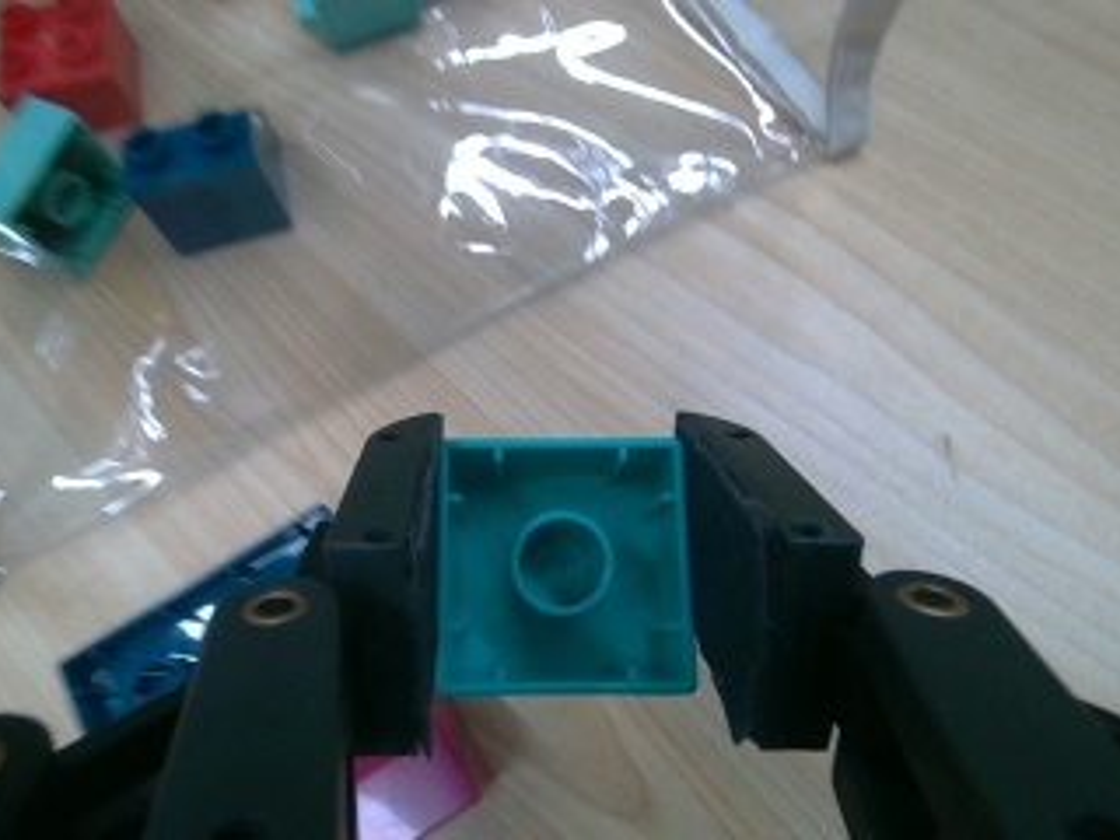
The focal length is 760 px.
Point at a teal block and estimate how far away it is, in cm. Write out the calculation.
Location: (565, 603)
Opposite edges: (567, 442), (567, 691)
Size in the image = 691 − 442 = 249 px
Physical size ≈ 2.9 cm
Distance from the camera = focal length × physical size / size in the image = 760 × 2.9 / 249 = 8.9 cm
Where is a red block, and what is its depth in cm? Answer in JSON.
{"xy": [68, 43], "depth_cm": 20.6}
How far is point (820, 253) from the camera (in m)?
0.186
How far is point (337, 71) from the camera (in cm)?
21.8
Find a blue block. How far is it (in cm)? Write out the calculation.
Location: (204, 183)
Opposite edges: (192, 124), (222, 242)
Size in the image = √((222 − 192)² + (242 − 124)²) = 122 px
Physical size ≈ 3.0 cm
Distance from the camera = focal length × physical size / size in the image = 760 × 3.0 / 122 = 18.7 cm
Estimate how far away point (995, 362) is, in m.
0.173
